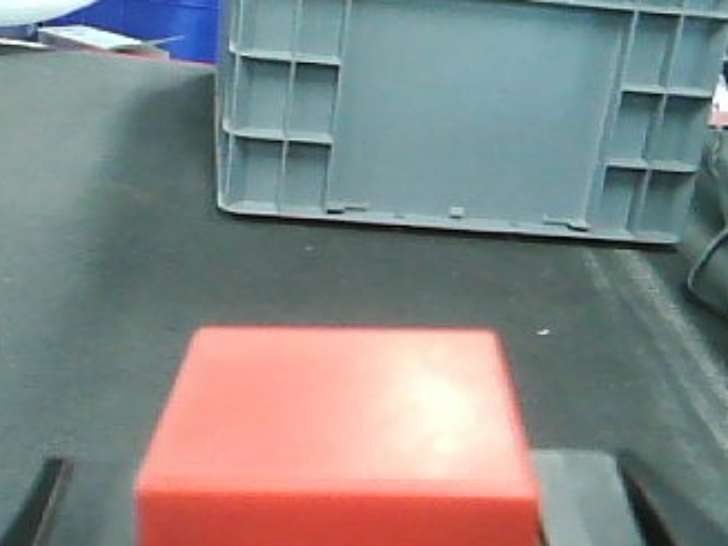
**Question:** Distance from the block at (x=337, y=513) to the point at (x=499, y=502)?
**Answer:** My estimate is 13 millimetres.

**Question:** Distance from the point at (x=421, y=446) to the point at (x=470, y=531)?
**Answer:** My estimate is 8 millimetres.

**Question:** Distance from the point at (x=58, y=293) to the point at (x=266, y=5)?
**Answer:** My estimate is 281 millimetres.

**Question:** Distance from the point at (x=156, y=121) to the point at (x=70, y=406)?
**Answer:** My estimate is 598 millimetres.

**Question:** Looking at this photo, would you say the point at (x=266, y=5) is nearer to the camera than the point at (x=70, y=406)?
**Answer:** No.

